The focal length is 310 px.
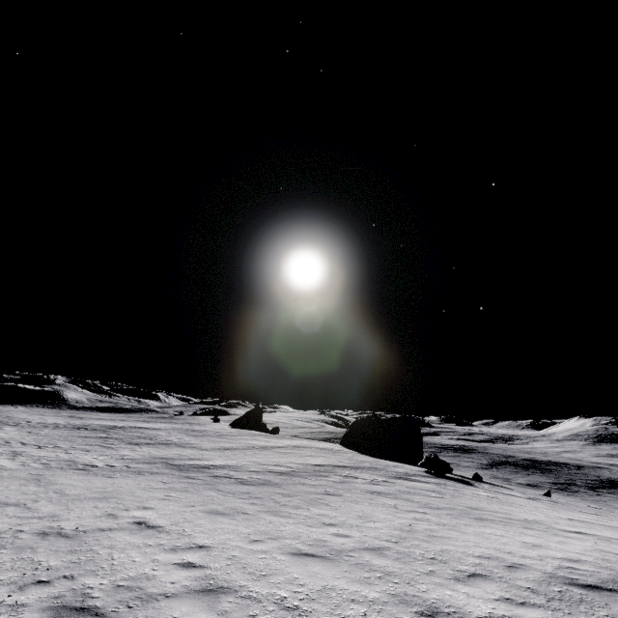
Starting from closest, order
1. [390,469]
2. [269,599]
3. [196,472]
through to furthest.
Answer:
[269,599], [196,472], [390,469]

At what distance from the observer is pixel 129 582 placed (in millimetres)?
5082

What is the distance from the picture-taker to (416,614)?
4727mm

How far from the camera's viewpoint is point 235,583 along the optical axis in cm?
524

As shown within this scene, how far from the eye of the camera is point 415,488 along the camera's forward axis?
55.9 ft

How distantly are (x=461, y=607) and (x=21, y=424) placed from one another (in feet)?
184

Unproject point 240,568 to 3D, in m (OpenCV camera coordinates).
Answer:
(-1.29, 4.92, 5.86)

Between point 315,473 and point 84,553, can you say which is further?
point 315,473

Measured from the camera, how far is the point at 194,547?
6.74 metres

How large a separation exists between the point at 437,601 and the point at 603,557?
6.61 m

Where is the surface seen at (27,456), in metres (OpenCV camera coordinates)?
(-17.76, 9.29, 19.50)

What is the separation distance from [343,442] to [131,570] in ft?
148

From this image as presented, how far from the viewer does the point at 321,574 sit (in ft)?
19.1

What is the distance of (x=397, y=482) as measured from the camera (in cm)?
1839

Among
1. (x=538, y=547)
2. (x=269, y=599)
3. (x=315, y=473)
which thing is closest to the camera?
(x=269, y=599)

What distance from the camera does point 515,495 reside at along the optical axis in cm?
1922

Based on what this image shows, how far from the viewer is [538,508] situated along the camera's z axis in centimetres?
1600

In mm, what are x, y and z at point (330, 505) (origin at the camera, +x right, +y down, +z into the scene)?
(829, 7502, 11797)

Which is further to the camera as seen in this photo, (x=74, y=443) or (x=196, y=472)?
(x=74, y=443)

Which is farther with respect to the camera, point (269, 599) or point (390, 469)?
point (390, 469)

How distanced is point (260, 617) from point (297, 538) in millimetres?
3791

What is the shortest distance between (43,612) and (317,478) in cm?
1491

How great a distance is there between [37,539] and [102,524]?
1.41 m
